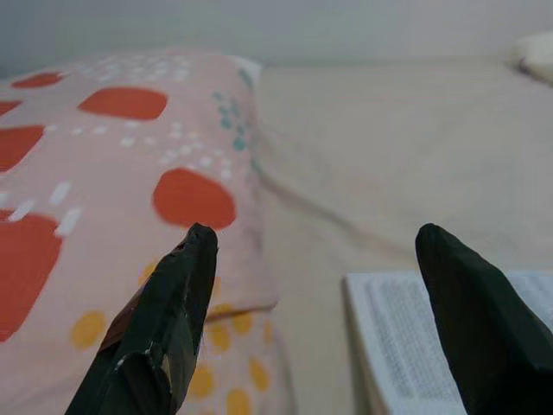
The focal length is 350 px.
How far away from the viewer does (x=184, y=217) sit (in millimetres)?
195

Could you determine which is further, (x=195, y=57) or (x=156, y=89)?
(x=195, y=57)

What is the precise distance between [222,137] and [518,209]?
353 millimetres

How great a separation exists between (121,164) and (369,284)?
0.23 m

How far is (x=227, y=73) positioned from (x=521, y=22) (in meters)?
0.83

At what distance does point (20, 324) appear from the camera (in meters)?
0.14

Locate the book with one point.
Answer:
[431, 338]

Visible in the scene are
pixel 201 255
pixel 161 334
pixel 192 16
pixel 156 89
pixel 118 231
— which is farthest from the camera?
pixel 192 16

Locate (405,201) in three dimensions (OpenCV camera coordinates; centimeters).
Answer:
(15.2, -0.8, 42.6)

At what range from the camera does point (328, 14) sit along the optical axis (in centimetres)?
81.7

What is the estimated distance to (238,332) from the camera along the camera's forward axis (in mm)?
167

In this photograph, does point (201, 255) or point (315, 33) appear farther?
point (315, 33)

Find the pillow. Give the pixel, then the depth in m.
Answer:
(130, 174), 0.201 m

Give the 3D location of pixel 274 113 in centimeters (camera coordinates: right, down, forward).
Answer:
(-0.7, -16.7, 62.7)

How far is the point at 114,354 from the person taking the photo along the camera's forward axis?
0.201 ft

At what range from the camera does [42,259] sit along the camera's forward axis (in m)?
0.15

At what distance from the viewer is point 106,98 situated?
0.26 meters

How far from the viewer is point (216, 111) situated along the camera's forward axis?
31.1cm

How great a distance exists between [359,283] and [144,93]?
0.787 feet
